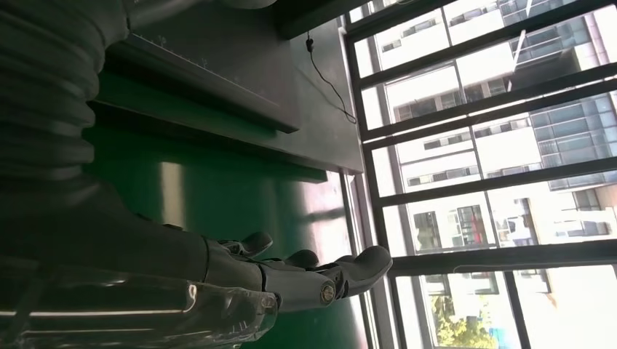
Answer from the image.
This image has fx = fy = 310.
Between the spot at (196, 109) and the spot at (246, 125), what's closest to the camera?
Answer:
the spot at (196, 109)
What's the z-distance of the spot at (230, 121) from the camera?
Answer:
36.5 centimetres
How far does the spot at (164, 51) sit from the spot at (230, 121)?
Answer:
11.7 centimetres
